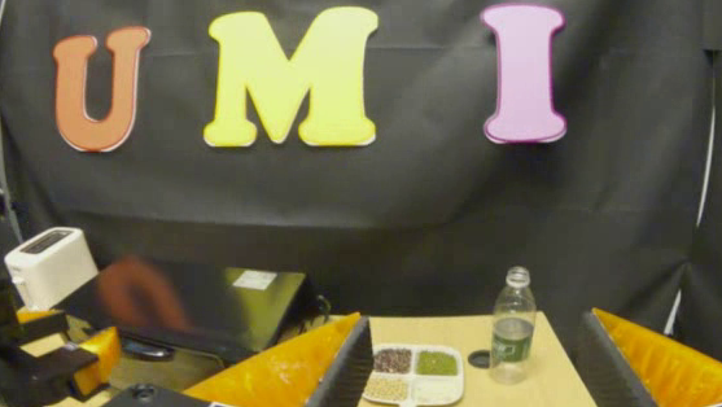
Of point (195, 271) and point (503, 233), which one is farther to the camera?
point (503, 233)

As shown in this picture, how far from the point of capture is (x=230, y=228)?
33.68 inches

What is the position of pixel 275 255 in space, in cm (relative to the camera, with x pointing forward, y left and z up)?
(87.2, 18.5, -12.7)

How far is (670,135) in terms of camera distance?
2.268 feet

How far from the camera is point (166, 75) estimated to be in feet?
2.588

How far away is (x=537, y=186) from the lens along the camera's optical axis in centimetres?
77.7

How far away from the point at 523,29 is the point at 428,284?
0.620 metres

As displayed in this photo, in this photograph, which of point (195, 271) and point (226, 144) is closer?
point (195, 271)

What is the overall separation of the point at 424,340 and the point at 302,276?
0.264 metres

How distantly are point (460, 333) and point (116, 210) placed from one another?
0.825 metres

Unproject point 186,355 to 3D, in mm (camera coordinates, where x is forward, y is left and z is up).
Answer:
(424, 214, -201)

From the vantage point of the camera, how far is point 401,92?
76.9 centimetres

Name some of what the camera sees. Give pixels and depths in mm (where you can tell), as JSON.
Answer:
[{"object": "oven", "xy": [192, 307], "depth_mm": 514}, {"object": "water bottle", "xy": [513, 323]}]

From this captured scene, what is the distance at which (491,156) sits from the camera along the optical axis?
77.0cm

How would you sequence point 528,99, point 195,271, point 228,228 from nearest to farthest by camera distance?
point 195,271 < point 528,99 < point 228,228

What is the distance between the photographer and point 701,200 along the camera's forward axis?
70.4 centimetres

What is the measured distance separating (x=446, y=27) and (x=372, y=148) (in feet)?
0.993

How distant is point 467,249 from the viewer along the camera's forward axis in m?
0.827
